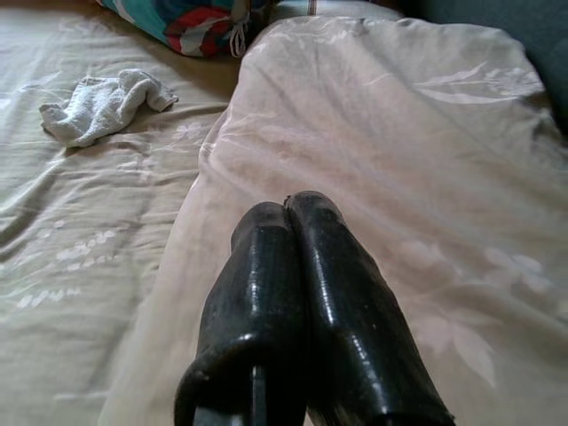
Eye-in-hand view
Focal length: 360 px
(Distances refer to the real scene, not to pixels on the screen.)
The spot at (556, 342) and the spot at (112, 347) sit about 14.1 in from each other.
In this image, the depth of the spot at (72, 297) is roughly 15.0 in.
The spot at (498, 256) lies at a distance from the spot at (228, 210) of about 8.2 in.
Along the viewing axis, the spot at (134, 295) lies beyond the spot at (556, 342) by 7.1 in.
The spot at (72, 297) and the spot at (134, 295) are 2.6 in apart.
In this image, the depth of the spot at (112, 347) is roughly 13.6 in.
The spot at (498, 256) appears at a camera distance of 9.7 in.
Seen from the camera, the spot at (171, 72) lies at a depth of 24.9 in.
